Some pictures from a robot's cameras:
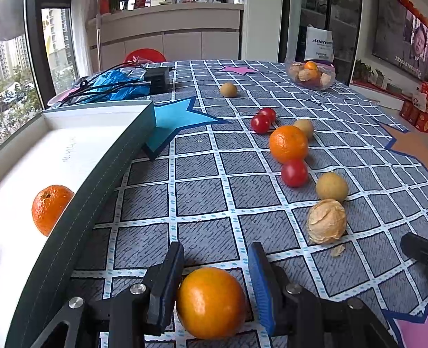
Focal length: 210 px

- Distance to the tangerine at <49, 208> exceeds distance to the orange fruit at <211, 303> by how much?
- About 3.3 cm.
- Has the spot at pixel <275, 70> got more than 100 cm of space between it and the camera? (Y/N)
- N.
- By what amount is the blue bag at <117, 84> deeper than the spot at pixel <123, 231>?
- About 18.3 cm.
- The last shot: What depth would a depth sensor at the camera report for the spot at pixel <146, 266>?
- About 11.5 cm.
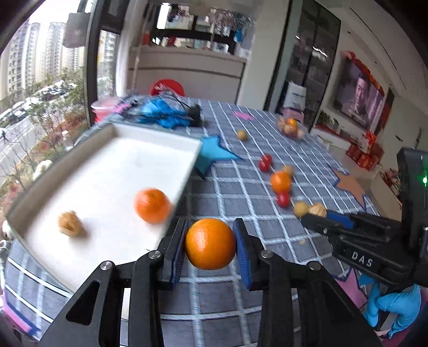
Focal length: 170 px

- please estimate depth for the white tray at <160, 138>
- About 29.4 cm.
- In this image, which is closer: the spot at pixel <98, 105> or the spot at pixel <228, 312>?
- The spot at pixel <228, 312>.
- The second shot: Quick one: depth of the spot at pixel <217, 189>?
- About 24.2 cm.
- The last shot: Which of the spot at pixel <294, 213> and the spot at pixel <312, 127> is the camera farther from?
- The spot at pixel <312, 127>.
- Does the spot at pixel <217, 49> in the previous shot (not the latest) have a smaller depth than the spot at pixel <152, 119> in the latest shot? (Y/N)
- N.
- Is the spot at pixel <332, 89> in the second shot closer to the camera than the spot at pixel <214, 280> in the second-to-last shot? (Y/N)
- N.
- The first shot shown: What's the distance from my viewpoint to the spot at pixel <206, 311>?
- About 7.2 cm.
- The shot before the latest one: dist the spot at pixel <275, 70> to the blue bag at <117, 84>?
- About 42.3 cm.
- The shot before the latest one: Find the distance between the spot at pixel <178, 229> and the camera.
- About 13.8 cm.
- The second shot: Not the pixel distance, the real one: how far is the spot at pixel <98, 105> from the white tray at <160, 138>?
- About 108.3 cm.
